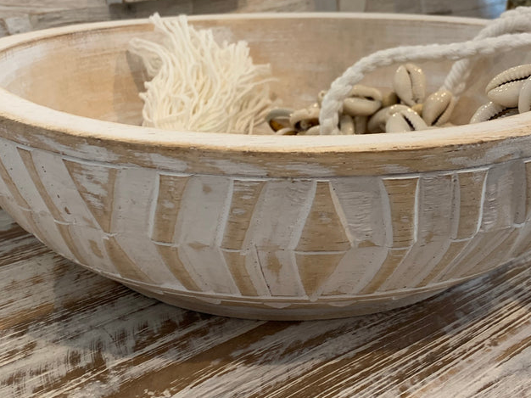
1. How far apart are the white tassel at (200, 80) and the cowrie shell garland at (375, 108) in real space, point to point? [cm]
11.8 centimetres
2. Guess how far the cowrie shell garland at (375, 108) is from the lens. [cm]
43.4 centimetres
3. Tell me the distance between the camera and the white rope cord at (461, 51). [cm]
37.2 centimetres
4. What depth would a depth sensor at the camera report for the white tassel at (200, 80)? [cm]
49.3 centimetres
